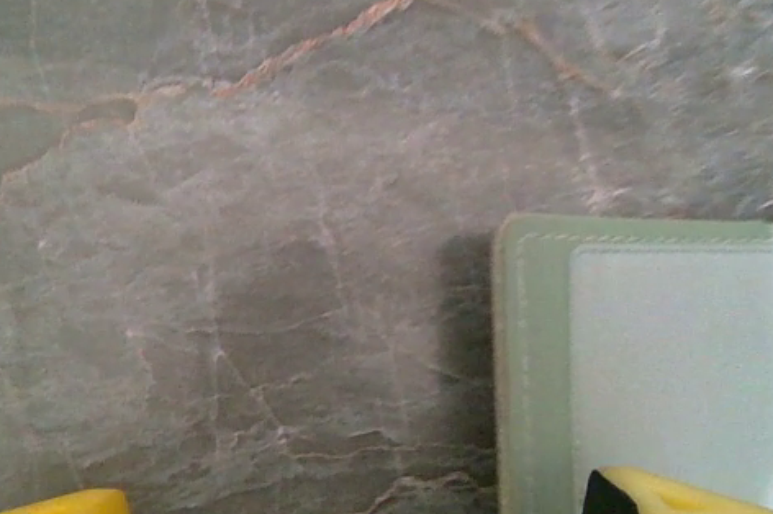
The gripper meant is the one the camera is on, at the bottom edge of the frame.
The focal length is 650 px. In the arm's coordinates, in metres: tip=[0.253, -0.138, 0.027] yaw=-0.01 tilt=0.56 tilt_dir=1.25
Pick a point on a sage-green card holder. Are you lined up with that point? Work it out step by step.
Sage-green card holder: at (703, 354)
Where the gripper would land: (339, 476)
Gap right in the image ≈ 0.064 m
Gap up in the image ≈ 0.020 m
Image right, in the arm's axes = (cos(yaw), sin(yaw)) = (cos(-0.01), sin(-0.01)) = (1.000, -0.010)
Image up, in the arm's axes = (-sin(yaw), cos(yaw)) = (0.010, 1.000)
Move = gap right × image right + gap up × image up = 0.064 × (1.000, -0.010) + 0.020 × (0.010, 1.000) = (0.064, 0.019) m
Target = tip + move = (0.253, -0.138) + (0.064, 0.019) = (0.317, -0.119) m
Length of the move = √(0.064² + 0.019²) = 0.067 m
Lined up (within 0.02 m)? 0.067 ≥ 0.02, so no
